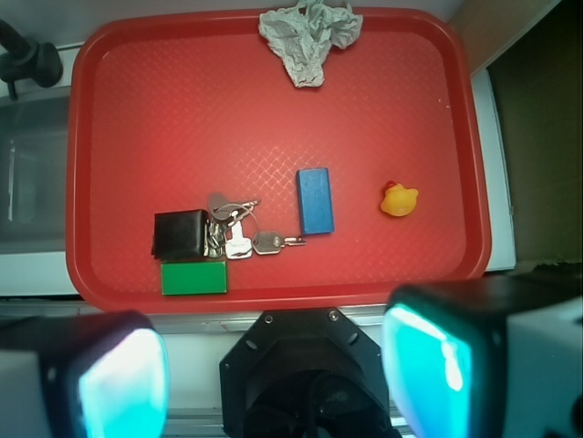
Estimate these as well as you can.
If a scanner swept across the photo starting from its right edge, which would it reach first, the blue block at (315,200) or the green block at (192,277)?
=> The blue block
Two claims: the yellow duck at (401,198) is to the left of the green block at (192,277), or the yellow duck at (401,198) is to the right of the green block at (192,277), from the camera's view. Which direction appears in the true claim: left or right?
=> Right
Which half of the frame is the better place to drop a tool that must not touch the black box at (181,233), left or right?
=> Right
Is it false that the black box at (181,233) sits right of the photo's centre?
=> Yes
